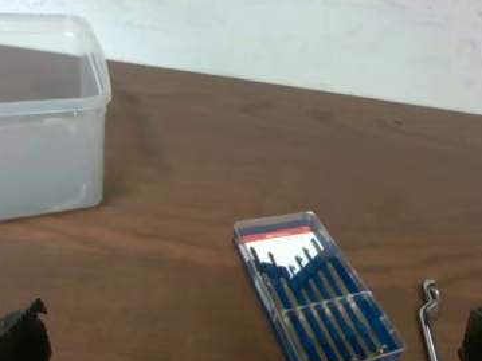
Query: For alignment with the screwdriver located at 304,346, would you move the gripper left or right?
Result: For alignment with the screwdriver located at 304,346, the direction of travel is right.
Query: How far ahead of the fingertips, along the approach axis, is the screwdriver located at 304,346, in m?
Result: Ignoring sideways offset, the screwdriver located at 304,346 is ahead of the fingertips along the approach axis by 0.128 meters.
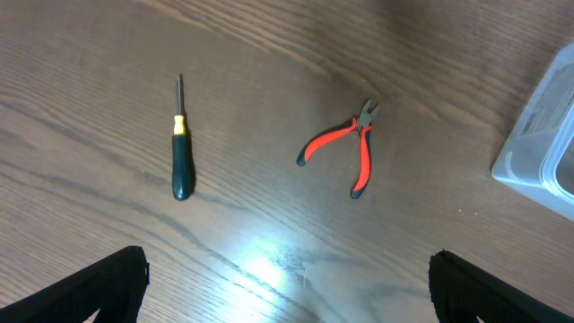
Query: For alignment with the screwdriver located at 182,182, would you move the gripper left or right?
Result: For alignment with the screwdriver, the direction of travel is left.
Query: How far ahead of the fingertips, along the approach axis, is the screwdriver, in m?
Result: Ignoring sideways offset, the screwdriver is ahead of the fingertips along the approach axis by 0.218 meters.
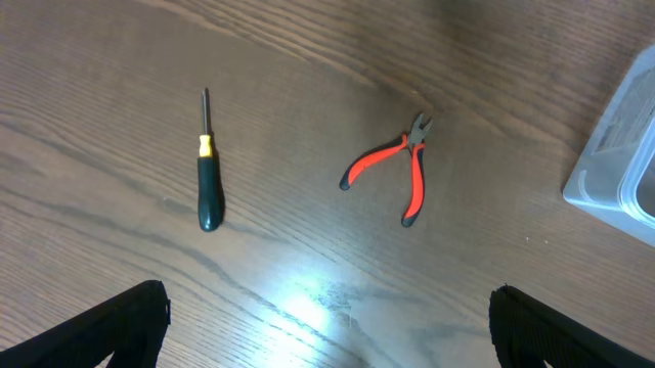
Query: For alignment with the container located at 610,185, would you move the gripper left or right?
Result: For alignment with the container, the direction of travel is right.
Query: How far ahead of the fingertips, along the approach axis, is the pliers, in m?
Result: Ignoring sideways offset, the pliers are ahead of the fingertips along the approach axis by 0.244 meters.
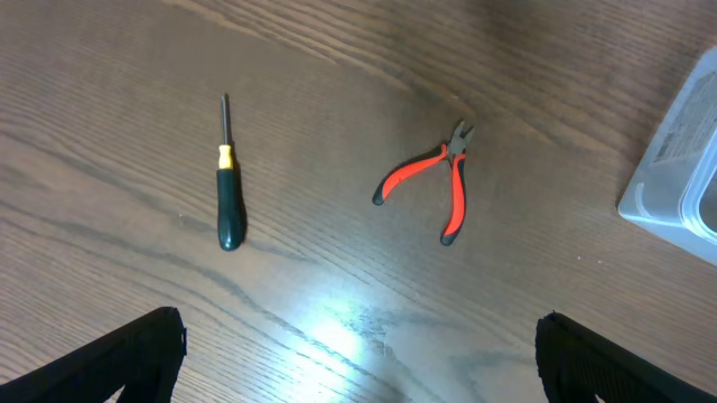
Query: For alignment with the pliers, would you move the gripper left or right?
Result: For alignment with the pliers, the direction of travel is right.
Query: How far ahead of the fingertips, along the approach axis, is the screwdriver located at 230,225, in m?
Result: Ignoring sideways offset, the screwdriver is ahead of the fingertips along the approach axis by 0.220 meters.
